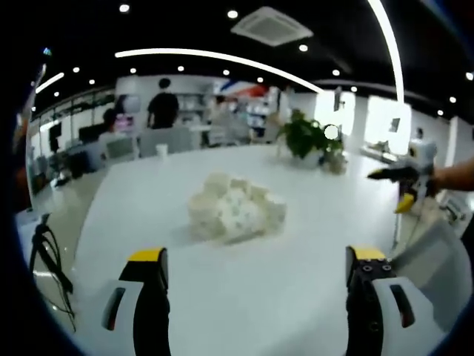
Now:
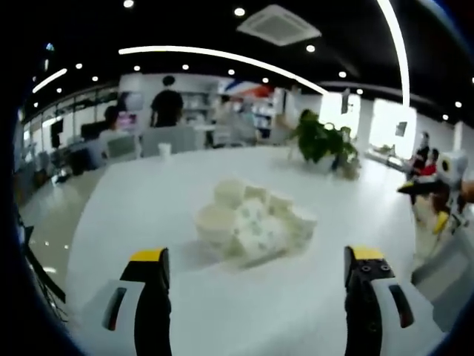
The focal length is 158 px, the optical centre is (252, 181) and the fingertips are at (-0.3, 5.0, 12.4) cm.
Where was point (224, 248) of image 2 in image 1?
[209, 227]
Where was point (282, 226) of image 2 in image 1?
[258, 209]
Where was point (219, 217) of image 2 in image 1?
[207, 202]
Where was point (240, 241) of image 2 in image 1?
[223, 222]
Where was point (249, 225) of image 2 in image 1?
[230, 209]
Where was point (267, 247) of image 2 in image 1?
[243, 226]
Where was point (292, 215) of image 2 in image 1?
[267, 201]
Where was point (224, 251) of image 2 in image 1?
[210, 230]
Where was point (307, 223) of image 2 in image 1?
[279, 206]
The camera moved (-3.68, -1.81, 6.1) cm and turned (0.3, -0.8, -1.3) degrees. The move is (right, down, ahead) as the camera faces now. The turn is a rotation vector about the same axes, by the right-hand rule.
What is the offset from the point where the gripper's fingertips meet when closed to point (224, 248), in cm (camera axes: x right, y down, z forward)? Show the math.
Match in image 1: (209, 227)
Lens distortion: too large to triangulate
Depth by eye: about 24.5 cm
Right of the camera: about -4.8 cm
Down from the camera: about 11.0 cm
Offset = (right, down, depth) - fingertips = (-4.8, 11.0, 24.5) - (-0.3, 5.0, 12.4) = (-4.5, 6.0, 12.1) cm
Between the fingers? no
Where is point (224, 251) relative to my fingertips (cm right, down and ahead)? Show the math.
Match in image 1: (210, 230)
Lens distortion: too large to triangulate
Depth by eye: about 25.1 cm
Right of the camera: about -5.0 cm
Down from the camera: about 11.9 cm
Offset = (right, down, depth) - fingertips = (-5.0, 11.9, 25.1) - (-0.3, 5.0, 12.4) = (-4.7, 6.9, 12.7) cm
Between the fingers? no
